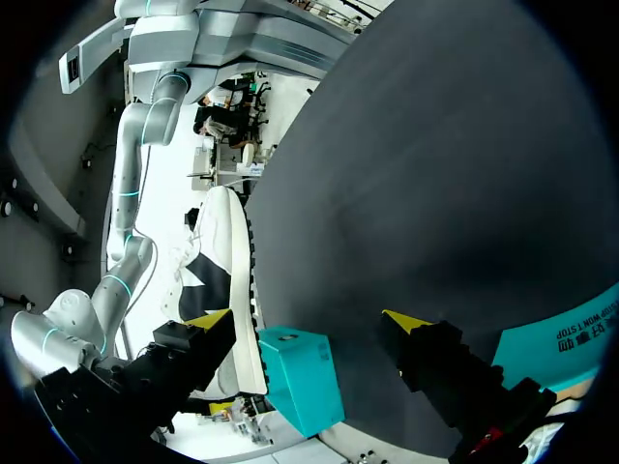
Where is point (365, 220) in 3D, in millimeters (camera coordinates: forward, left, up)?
(377, -109, 31)

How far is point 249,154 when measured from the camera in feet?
8.23

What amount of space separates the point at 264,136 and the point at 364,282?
3.34 meters

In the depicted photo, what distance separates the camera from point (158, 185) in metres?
2.80

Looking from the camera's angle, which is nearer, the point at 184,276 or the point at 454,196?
the point at 184,276

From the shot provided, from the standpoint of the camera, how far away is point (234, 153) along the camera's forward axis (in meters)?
3.28

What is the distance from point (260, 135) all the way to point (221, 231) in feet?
11.94

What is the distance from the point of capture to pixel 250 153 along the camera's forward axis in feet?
8.28

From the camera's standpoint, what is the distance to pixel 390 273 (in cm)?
33.2

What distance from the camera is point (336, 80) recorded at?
1.329 ft

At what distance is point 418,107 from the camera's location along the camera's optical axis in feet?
0.81

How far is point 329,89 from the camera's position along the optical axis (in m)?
0.43

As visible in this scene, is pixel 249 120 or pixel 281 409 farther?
pixel 249 120

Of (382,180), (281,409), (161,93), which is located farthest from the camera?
(281,409)

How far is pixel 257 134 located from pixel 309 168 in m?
3.42

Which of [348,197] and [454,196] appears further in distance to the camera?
[348,197]

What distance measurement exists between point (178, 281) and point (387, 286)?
32.5cm

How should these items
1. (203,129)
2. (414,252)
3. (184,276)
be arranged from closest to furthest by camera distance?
(184,276) < (414,252) < (203,129)

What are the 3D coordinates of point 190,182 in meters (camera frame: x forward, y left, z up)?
(3.115, 2.089, 0.974)

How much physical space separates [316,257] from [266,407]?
3504 mm

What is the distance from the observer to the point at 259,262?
949 mm

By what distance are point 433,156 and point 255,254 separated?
0.89m

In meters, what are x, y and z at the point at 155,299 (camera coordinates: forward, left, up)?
(2.352, 2.300, -0.940)
